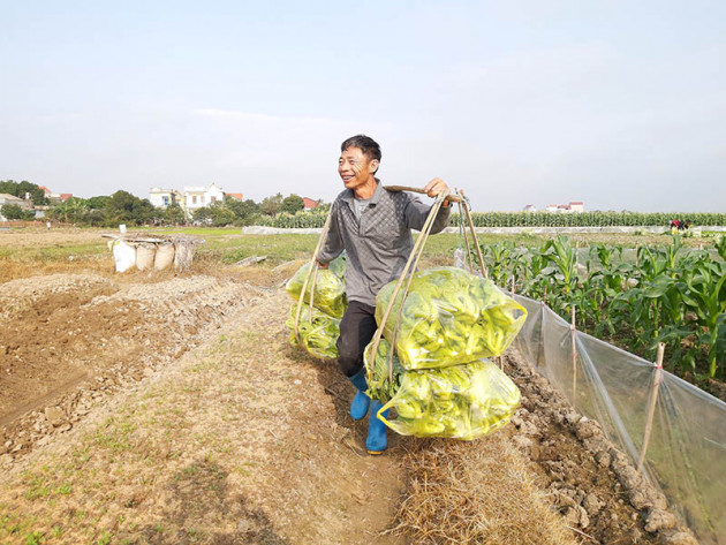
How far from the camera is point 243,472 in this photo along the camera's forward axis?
2.43 m

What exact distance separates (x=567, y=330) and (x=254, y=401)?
265 centimetres

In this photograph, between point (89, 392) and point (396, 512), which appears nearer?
point (396, 512)

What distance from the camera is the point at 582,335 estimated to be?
10.8 ft

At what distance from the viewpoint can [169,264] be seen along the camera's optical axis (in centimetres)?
1069

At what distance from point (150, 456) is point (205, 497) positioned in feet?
1.74

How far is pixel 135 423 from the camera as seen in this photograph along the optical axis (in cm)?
284

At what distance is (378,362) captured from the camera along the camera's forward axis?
2557mm

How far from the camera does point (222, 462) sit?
8.20ft

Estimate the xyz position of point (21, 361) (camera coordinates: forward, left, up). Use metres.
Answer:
(4.58, 3.68, -0.96)

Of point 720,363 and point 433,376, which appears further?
point 720,363

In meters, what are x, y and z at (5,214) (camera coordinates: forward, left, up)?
(47.44, 39.90, 6.42)

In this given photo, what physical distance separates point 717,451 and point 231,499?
2.42 meters

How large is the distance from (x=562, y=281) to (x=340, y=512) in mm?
4677

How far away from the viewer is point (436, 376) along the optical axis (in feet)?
7.52

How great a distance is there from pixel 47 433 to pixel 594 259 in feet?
29.0

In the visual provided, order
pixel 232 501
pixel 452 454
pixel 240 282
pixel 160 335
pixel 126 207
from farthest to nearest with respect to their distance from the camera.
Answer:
1. pixel 126 207
2. pixel 240 282
3. pixel 160 335
4. pixel 452 454
5. pixel 232 501

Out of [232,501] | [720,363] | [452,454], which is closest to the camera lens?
[232,501]

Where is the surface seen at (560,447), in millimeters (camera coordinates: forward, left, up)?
(3121, -1450, -1285)

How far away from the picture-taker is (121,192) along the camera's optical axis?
49594 millimetres

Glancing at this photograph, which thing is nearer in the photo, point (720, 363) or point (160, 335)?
point (720, 363)

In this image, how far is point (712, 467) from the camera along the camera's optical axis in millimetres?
2082

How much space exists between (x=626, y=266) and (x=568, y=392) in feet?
6.22
